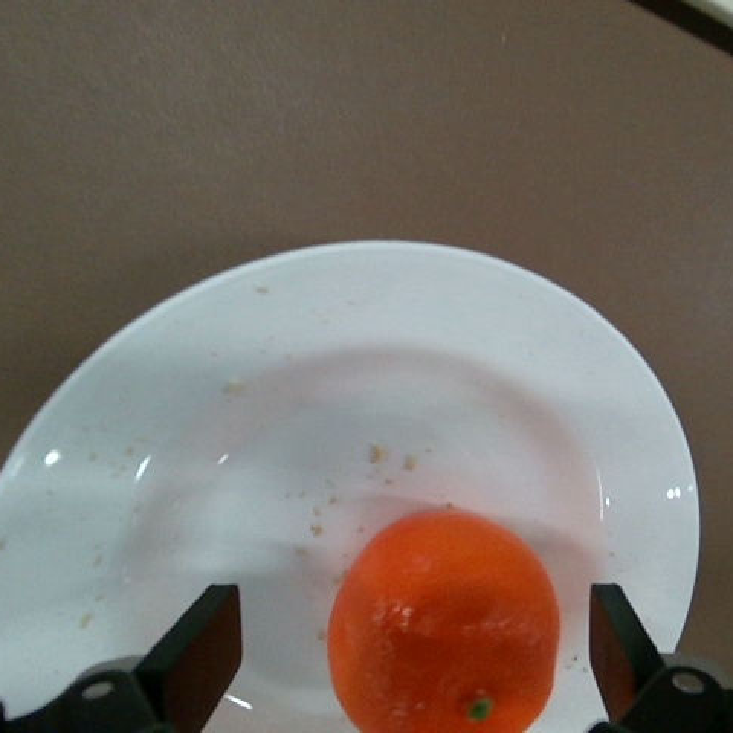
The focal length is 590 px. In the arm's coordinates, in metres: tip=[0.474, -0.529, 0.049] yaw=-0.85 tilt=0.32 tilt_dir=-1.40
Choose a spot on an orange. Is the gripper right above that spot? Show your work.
Orange: at (445, 619)
Going straight down, the gripper lands at: (413, 587)
Offset right in the picture ≈ 0.007 m
Offset up in the picture ≈ -0.006 m
Picture right, in the arm's axes = (cos(yaw), sin(yaw)) = (cos(-0.85), sin(-0.85)) = (0.660, -0.751)
Picture up, in the arm's axes = (-sin(yaw), cos(yaw)) = (0.751, 0.660)
Move = offset right × picture right + offset up × picture up = 0.007 × (0.660, -0.751) + (-0.006) × (0.751, 0.660) = (0.000, -0.009) m
New position = tip + move = (0.474, -0.529) + (0.000, -0.009) = (0.474, -0.538) m
Distance to move = √(0.000² + (-0.009)²) = 0.009 m
Lined up (within 0.02 m)? 0.009 < 0.02, so yes
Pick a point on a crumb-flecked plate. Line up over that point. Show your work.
Crumb-flecked plate: at (266, 414)
Going straight down, the gripper lands at: (413, 587)
Offset right in the picture ≈ -0.038 m
Offset up in the picture ≈ 0.044 m
Picture right, in the arm's axes = (cos(yaw), sin(yaw)) = (cos(-0.85), sin(-0.85)) = (0.660, -0.751)
Picture up, in the arm's axes = (-sin(yaw), cos(yaw)) = (0.751, 0.660)
Move = offset right × picture right + offset up × picture up = -0.038 × (0.660, -0.751) + 0.044 × (0.751, 0.660) = (0.008, 0.058) m
New position = tip + move = (0.474, -0.529) + (0.008, 0.058) = (0.482, -0.471) m
Distance to move = √(0.008² + 0.058²) = 0.059 m
Lined up already (within 0.02 m)? 0.059 ≥ 0.02, so no
